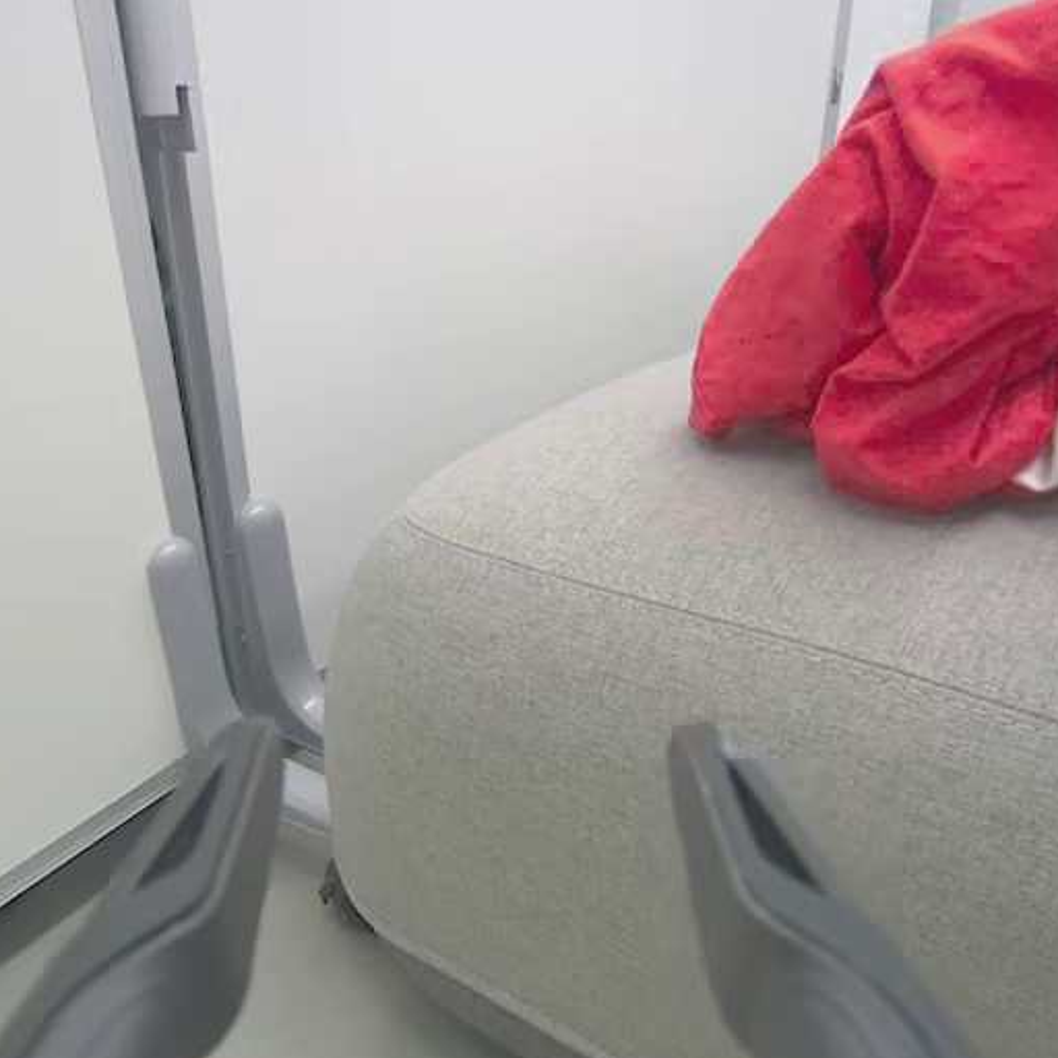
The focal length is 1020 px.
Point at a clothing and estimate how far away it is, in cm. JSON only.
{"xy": [961, 275], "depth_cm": 33.4}
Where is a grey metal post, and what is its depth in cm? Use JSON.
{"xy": [197, 377], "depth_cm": 65.8}
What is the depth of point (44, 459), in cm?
57.8
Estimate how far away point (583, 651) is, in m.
0.392
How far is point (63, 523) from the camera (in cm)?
60.1
